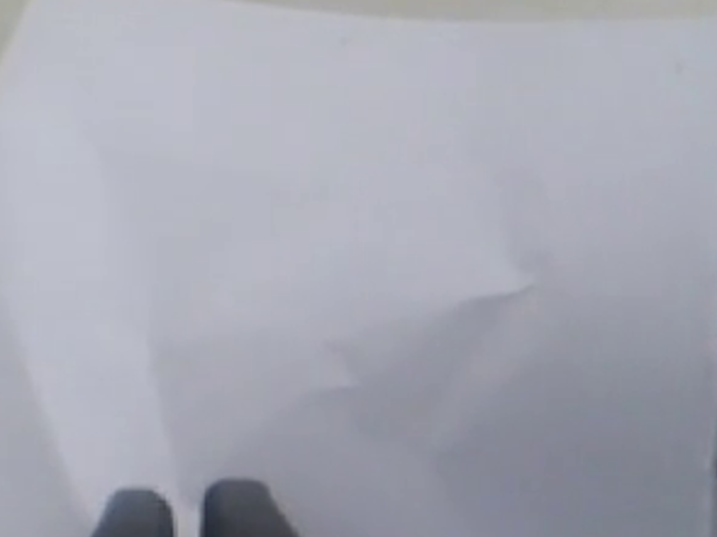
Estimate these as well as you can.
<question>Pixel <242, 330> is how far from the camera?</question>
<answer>6.2in</answer>
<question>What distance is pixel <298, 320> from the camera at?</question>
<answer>6.2in</answer>
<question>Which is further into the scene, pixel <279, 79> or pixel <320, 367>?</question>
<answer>pixel <279, 79></answer>
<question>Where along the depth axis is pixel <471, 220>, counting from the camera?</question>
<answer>6.5in</answer>
